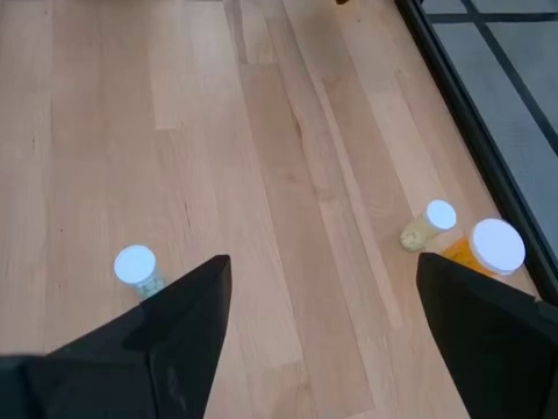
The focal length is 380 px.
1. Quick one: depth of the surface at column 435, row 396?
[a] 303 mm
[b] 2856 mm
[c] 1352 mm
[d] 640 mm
[a]
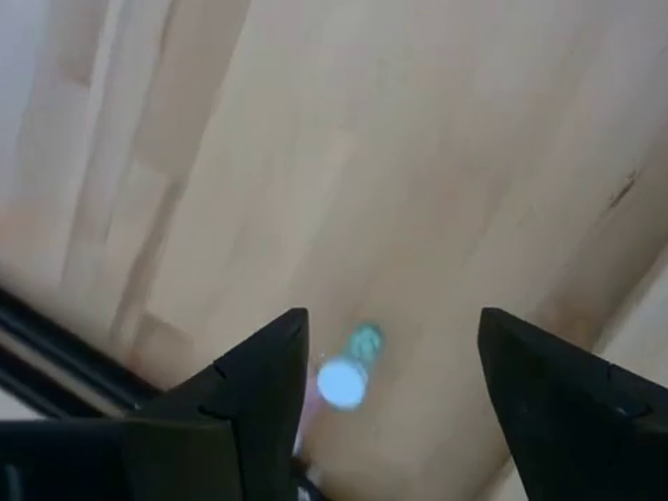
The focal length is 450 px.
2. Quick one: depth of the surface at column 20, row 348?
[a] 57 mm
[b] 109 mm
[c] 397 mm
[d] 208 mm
[c]
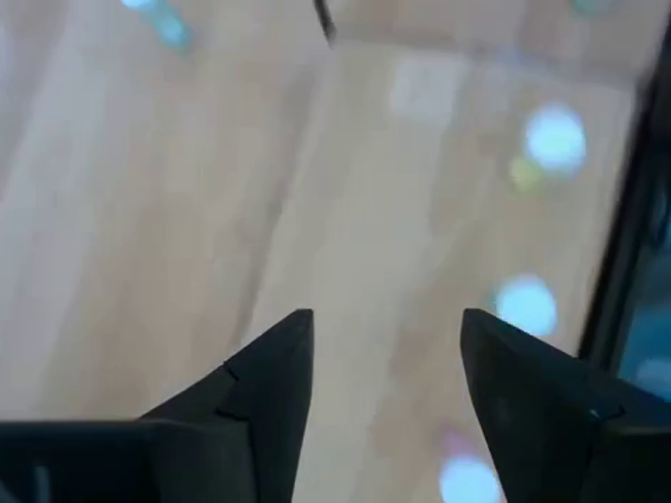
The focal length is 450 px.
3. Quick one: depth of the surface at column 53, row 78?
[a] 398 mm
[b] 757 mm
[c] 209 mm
[a]
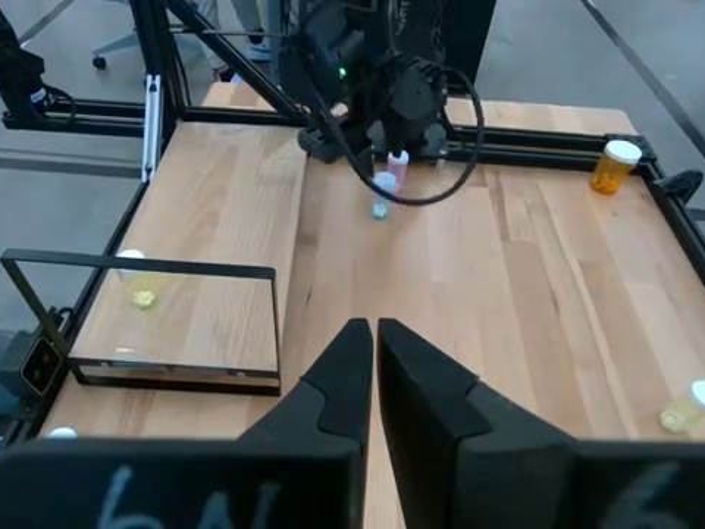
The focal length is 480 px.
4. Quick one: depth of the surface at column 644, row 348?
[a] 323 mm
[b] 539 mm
[b]
